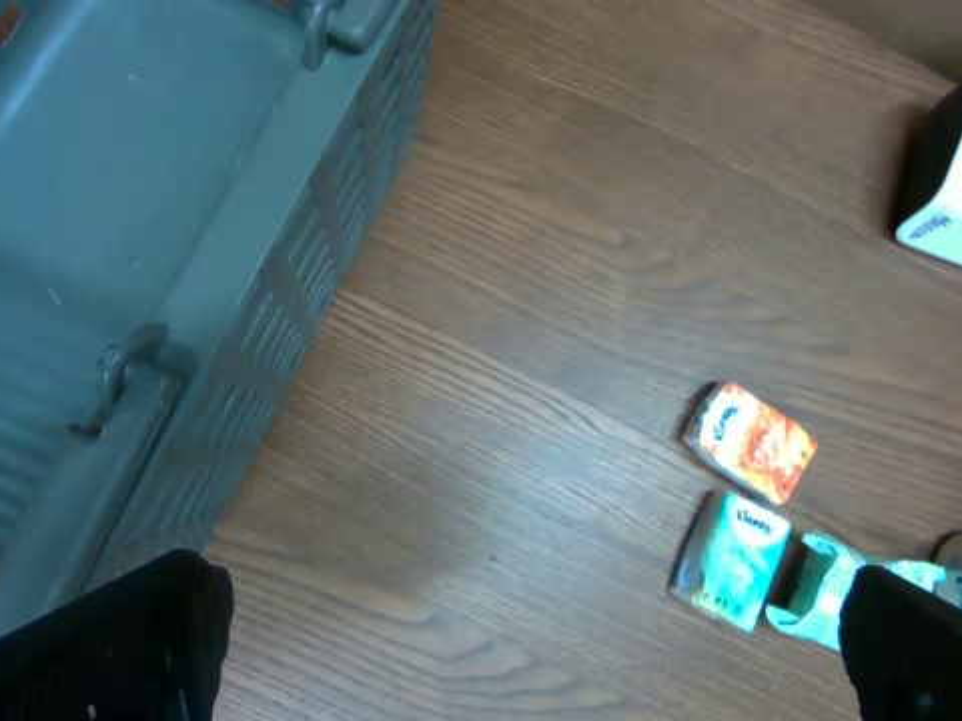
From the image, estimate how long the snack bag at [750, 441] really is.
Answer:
Approximately 7.7 centimeters
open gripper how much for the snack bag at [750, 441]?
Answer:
Approximately 5.3 centimeters
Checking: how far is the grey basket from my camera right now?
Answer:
Approximately 39.6 centimeters
